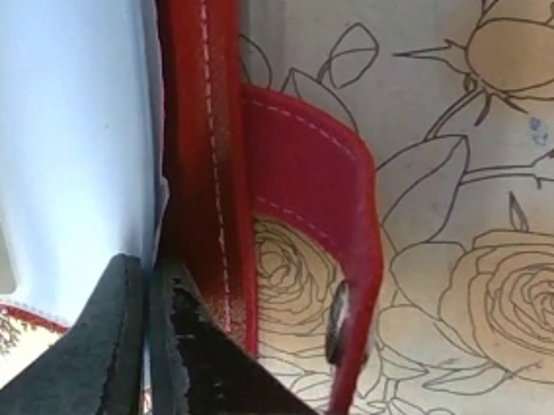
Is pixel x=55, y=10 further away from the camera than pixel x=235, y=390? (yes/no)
Yes.
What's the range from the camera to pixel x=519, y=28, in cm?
~10.7 cm.
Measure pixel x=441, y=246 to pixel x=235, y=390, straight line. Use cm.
~5.1 cm.
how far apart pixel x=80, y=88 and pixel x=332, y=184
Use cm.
~4.2 cm.
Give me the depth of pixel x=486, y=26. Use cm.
~10.9 cm.
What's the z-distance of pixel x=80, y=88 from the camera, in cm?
~13.0 cm.
